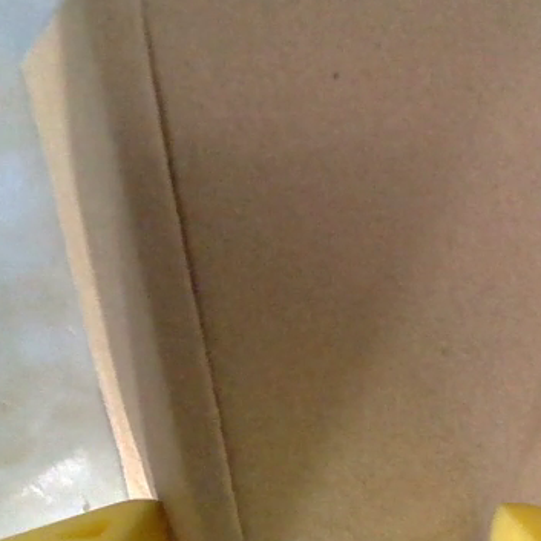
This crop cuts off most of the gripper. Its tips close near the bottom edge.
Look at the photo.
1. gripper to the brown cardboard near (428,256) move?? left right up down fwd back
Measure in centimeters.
right: 1.3, up: 4.2, forward: 0.9
